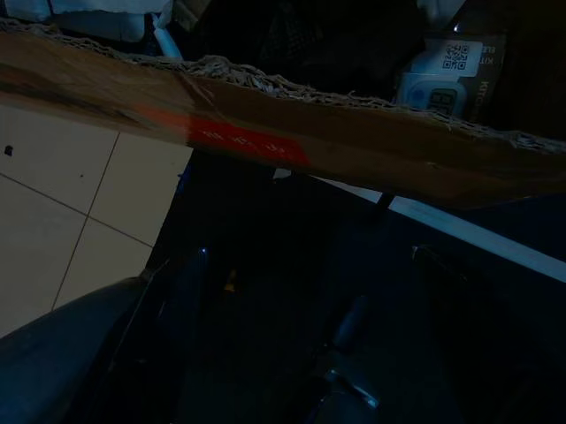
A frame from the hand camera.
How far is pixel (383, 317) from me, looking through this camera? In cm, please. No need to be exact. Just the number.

64

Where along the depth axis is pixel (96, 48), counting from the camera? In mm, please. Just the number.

92

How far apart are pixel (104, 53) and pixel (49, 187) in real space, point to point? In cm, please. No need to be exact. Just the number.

85

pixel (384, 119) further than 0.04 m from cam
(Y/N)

Y.

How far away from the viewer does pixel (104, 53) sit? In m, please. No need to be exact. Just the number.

0.09

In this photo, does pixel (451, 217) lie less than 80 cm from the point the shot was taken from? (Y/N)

Y.

